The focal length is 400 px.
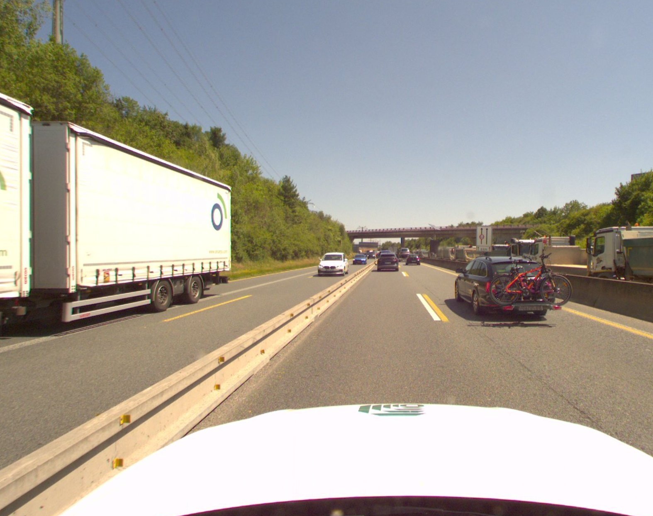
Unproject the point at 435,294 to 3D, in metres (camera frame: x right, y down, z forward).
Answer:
(3.99, 1.32, 14.13)

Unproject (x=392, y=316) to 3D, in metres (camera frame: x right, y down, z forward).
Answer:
(1.65, 1.41, 9.68)

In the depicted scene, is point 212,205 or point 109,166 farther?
point 212,205

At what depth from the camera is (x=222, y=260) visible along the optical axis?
602 inches

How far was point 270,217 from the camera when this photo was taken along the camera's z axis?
47.1 meters

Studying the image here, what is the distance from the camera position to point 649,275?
40.3ft

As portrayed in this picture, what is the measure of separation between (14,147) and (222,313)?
537cm

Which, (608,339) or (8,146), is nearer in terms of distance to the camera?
(608,339)

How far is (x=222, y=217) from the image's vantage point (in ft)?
50.0

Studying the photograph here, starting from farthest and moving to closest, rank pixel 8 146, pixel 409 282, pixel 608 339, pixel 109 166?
pixel 409 282, pixel 109 166, pixel 8 146, pixel 608 339

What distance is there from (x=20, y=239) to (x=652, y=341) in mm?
10560

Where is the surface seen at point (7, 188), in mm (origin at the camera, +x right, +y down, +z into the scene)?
(-4900, -1082, 7124)

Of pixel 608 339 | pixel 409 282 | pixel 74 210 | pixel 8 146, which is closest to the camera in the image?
pixel 608 339

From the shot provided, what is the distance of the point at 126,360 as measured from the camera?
20.9 ft

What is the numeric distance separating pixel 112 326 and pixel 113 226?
83.8 inches

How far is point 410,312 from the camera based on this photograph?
33.5 feet

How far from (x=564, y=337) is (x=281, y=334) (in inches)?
193

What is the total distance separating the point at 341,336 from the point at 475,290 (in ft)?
13.0

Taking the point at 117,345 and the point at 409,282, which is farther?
the point at 409,282

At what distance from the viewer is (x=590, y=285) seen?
11.0 metres

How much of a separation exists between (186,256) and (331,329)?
6.35 meters

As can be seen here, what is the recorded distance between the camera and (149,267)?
35.7 feet

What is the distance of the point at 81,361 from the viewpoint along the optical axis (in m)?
6.37
